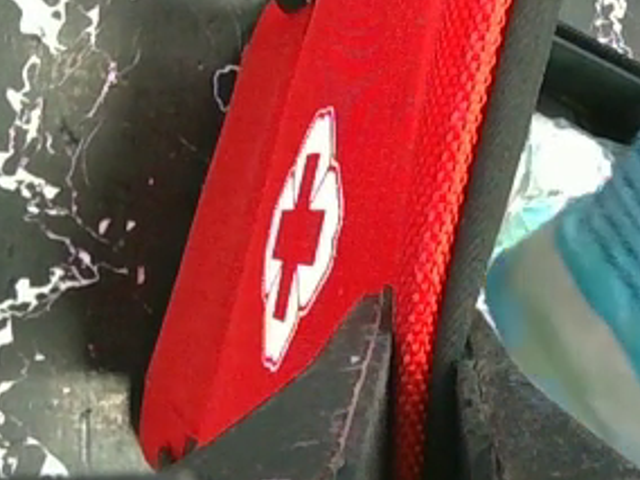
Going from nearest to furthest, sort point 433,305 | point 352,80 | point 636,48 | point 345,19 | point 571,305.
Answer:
point 433,305, point 571,305, point 352,80, point 345,19, point 636,48

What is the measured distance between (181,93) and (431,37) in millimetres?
309

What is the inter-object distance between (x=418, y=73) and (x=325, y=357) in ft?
0.157

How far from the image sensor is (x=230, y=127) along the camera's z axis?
0.399 meters

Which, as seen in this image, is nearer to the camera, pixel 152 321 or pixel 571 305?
pixel 571 305

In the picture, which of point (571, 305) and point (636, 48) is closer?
point (571, 305)

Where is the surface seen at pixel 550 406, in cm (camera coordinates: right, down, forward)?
(2.5, 1.8, 9.3)

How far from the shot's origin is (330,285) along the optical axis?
16.6 cm

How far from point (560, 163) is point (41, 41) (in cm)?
26.1

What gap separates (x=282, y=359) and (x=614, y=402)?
73 millimetres

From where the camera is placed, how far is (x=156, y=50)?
421 mm

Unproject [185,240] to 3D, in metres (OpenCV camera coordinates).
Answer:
(-0.062, 0.000, 0.432)

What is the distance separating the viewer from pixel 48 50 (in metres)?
0.406

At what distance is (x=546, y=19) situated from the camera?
0.398 ft

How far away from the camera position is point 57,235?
0.414m

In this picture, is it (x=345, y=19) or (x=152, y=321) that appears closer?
(x=345, y=19)

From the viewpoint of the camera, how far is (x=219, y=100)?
1.419ft

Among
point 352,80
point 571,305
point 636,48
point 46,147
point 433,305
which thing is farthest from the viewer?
point 636,48

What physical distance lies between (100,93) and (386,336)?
0.322 m

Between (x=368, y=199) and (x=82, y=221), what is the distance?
0.291m

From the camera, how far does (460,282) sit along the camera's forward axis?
118 mm

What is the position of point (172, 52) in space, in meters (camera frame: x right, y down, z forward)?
(-0.068, -0.088, 0.423)

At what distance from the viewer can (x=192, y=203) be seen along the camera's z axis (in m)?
0.433
